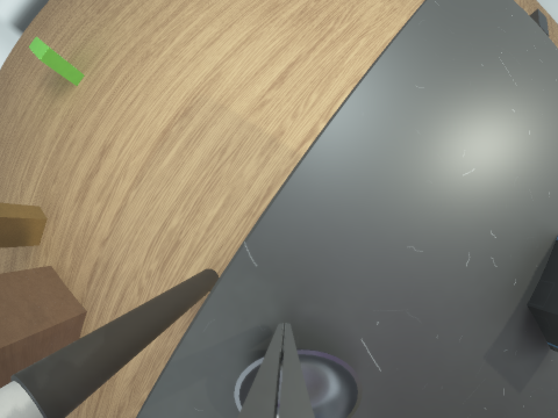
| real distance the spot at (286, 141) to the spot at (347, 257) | 99 cm |
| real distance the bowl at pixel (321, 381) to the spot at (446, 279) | 11 cm |
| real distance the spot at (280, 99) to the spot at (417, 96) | 104 cm |
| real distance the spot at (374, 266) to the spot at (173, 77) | 139 cm |
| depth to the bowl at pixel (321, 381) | 13 cm |
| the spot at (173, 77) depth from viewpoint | 112 cm |
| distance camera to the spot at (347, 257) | 14 cm |
